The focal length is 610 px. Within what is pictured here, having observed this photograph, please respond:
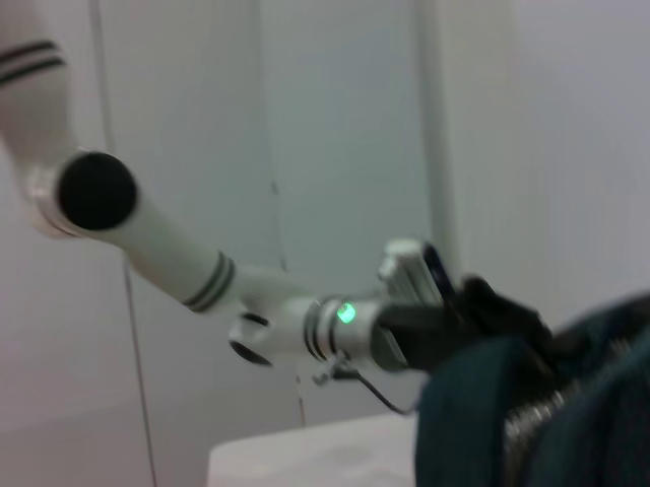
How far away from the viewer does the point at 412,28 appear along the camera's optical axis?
1480 millimetres

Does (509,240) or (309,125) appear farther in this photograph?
(309,125)

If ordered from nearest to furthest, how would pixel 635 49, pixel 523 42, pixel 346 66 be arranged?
1. pixel 635 49
2. pixel 523 42
3. pixel 346 66

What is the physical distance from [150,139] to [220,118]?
18.4cm

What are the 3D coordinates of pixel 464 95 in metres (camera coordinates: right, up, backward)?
(0.276, 0.313, -1.288)

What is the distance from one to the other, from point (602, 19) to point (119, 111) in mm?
1153

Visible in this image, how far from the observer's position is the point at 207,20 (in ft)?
5.029

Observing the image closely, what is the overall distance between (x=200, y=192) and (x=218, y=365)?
1.493 feet

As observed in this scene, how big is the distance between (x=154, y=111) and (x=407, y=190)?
2.176 ft

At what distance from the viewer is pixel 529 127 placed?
102.1 cm

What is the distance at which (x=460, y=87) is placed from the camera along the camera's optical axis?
130.8 centimetres

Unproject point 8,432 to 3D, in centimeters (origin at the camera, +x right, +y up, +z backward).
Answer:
(-83.3, -48.2, -159.7)

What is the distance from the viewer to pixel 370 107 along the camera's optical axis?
59.30 inches

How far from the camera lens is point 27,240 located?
5.113 ft

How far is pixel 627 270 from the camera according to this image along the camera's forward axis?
0.809 m

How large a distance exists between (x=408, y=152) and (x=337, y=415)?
0.707 metres

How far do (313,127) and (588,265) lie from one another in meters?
0.825

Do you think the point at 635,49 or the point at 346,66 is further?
the point at 346,66

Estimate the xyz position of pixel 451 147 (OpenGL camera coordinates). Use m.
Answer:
(0.272, 0.225, -1.405)

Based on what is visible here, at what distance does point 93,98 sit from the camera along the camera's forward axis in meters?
1.540

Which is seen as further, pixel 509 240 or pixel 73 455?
pixel 73 455

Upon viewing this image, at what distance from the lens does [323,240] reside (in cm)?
155.4

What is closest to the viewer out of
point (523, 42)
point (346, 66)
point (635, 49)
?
point (635, 49)
